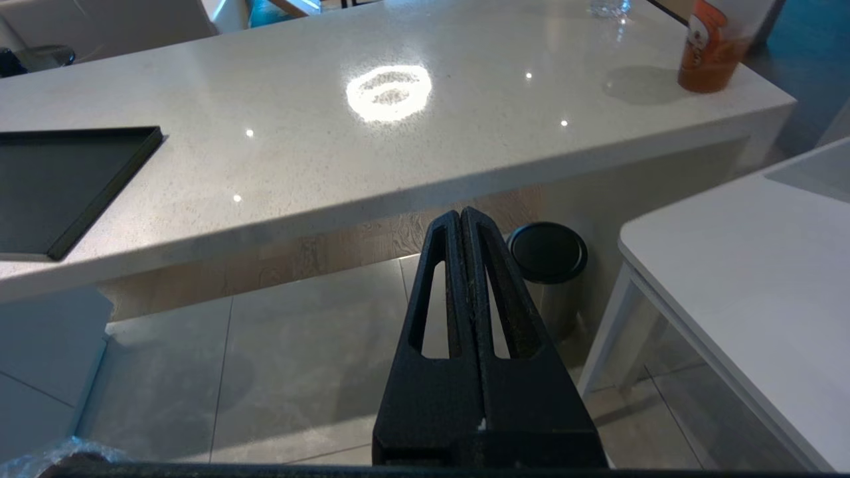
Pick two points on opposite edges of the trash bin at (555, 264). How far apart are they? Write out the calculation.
True span ≈ 24.9 cm
Edge pixels: (535, 222), (577, 310)
Span in pixels = √((577 - 535)² + (310 - 222)²) = 98 px
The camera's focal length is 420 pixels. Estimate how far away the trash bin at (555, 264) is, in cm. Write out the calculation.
Distance = focal length × true span / span in pixels = 420 × 24.9 / 98 = 106.7 cm
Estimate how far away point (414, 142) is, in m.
0.505
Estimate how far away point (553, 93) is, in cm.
53.5
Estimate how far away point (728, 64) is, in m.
0.468
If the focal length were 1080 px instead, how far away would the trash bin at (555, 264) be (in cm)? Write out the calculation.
Distance = focal length × true span / span in pixels = 1080 × 24.9 / 98 = 274.4 cm
